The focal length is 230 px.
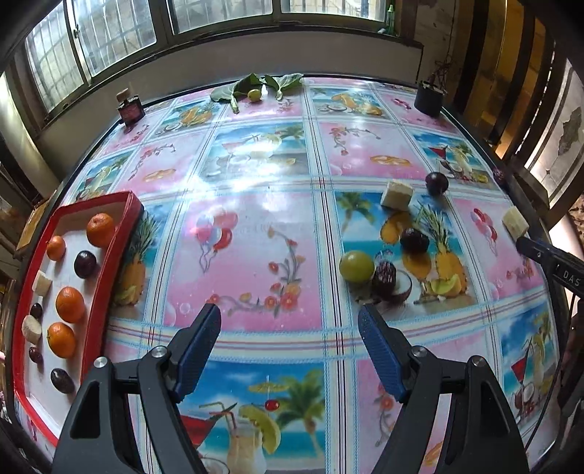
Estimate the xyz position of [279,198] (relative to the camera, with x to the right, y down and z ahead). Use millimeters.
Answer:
(-10, -46, 211)

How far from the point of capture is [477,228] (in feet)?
0.611

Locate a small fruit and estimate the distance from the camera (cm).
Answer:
(254, 96), 33.4 cm

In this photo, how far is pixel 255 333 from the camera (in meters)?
0.149

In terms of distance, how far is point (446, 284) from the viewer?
0.158 meters

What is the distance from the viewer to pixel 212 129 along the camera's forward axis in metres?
0.296

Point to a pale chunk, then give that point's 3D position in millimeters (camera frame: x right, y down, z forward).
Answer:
(397, 195), at (96, -46, 182)

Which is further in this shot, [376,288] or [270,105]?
[270,105]

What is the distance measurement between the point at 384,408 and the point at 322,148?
0.885ft

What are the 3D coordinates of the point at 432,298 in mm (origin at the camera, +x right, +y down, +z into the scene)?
(116, 42, 154)

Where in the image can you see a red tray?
(132, 213)

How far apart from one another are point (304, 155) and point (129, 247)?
0.220m

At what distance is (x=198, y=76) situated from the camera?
872mm

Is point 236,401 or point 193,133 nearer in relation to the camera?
point 236,401

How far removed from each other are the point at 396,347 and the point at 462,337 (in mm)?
120

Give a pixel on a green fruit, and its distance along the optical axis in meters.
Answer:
[357, 266], 0.153 meters

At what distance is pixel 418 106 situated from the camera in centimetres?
33.0

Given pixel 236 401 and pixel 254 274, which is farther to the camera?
pixel 254 274

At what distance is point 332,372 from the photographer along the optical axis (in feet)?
0.436

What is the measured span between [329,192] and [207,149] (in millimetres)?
175

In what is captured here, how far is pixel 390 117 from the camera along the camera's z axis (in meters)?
0.304

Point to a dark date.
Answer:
(384, 276)

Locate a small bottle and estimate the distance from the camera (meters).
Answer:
[130, 108], 0.345 meters
